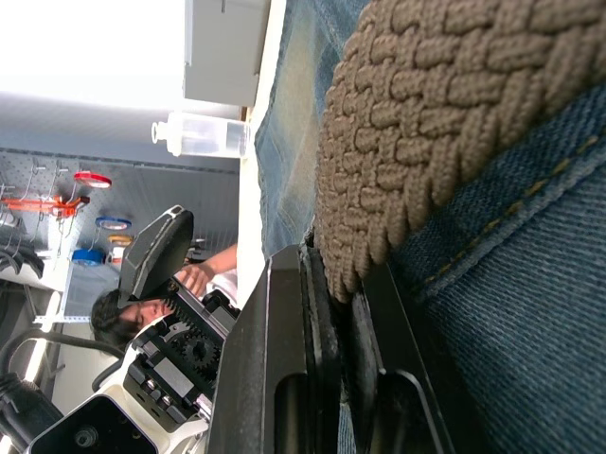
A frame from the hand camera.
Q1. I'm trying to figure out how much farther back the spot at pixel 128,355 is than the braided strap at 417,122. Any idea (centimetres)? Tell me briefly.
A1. About 12.3 centimetres.

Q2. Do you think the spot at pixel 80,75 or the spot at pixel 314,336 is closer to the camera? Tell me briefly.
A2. That's the spot at pixel 314,336.

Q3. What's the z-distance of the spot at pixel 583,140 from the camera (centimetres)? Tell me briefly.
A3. 5.9 centimetres.

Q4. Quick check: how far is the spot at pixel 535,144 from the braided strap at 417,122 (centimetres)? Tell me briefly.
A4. That's roughly 2.5 centimetres.

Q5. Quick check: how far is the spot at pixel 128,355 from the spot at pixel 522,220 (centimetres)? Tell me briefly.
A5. Roughly 18.0 centimetres in a straight line.

